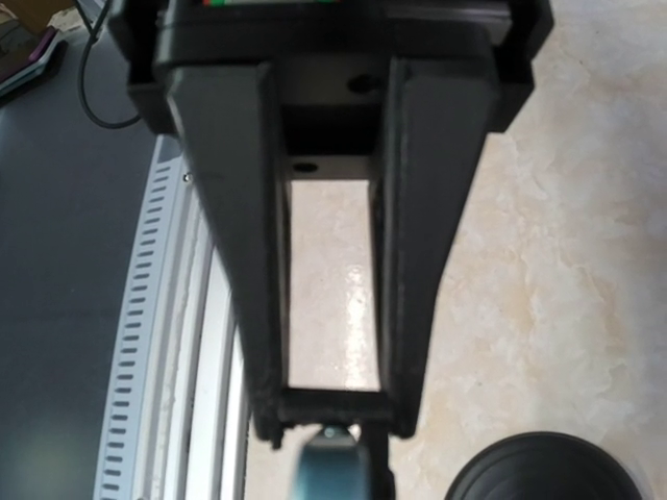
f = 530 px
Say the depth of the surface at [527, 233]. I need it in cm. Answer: It's 32.6 cm away.
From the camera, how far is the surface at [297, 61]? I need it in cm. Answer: Roughly 10.1 cm from the viewpoint.
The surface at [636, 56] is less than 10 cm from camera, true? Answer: No.
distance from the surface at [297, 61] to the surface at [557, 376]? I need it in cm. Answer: About 25.4 cm.
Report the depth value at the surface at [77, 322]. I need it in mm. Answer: Close to 451 mm.
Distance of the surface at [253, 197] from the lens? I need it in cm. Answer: It's about 10.1 cm away.
